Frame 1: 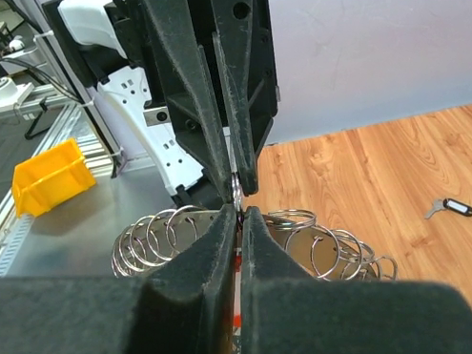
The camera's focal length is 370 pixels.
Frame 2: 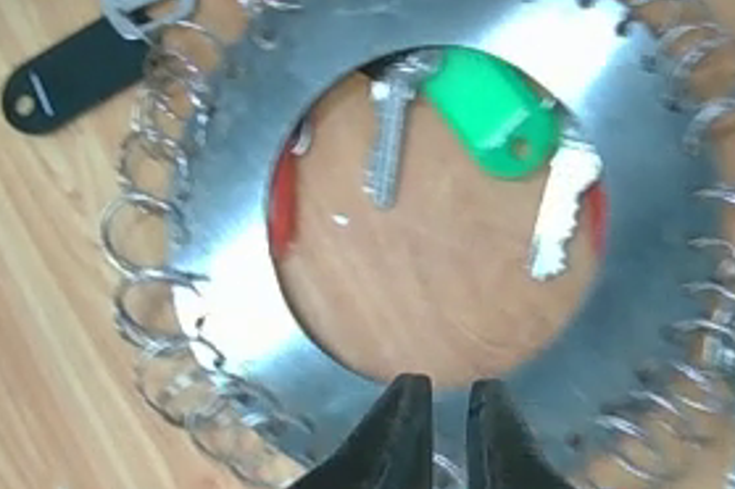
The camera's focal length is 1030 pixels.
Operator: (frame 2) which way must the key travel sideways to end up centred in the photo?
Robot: Left
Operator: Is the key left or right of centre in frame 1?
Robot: Right
